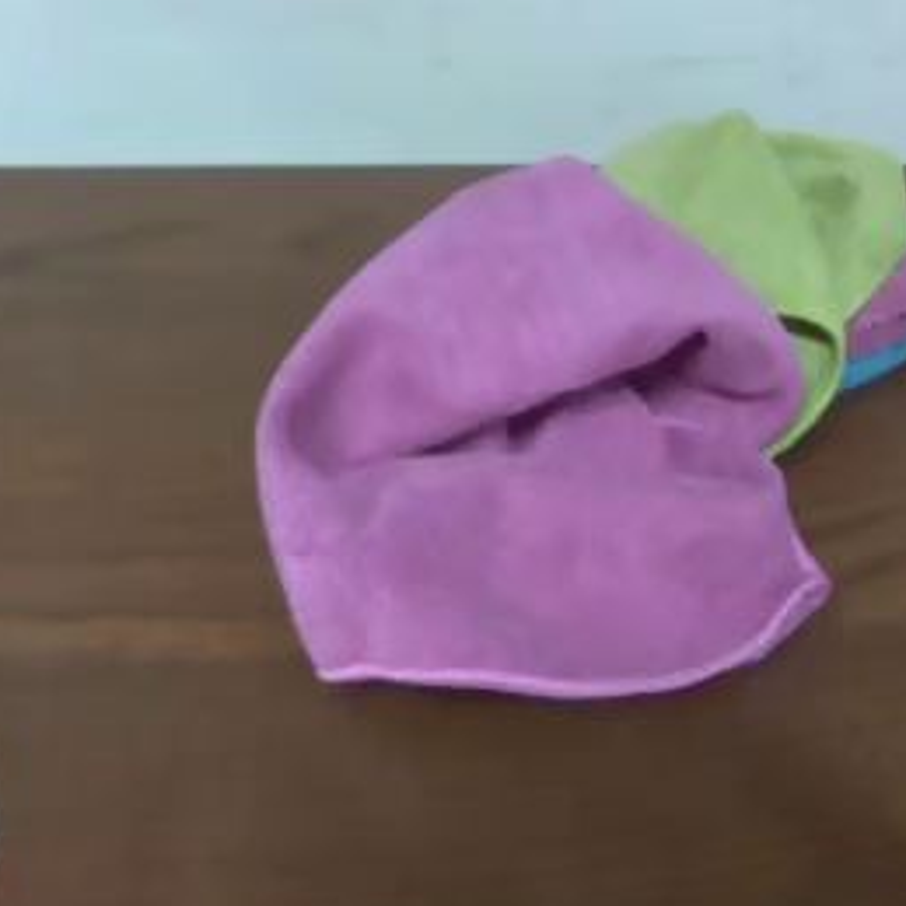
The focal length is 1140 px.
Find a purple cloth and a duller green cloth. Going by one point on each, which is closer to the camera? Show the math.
Purple cloth: pixel (529, 400), depth ≈ 35.3 cm
Duller green cloth: pixel (788, 197), depth ≈ 43.9 cm
Comparison: 35.3 < 43.9
Answer: purple cloth
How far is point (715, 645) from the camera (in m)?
0.326
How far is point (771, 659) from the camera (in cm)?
33.7
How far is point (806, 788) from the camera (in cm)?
30.0
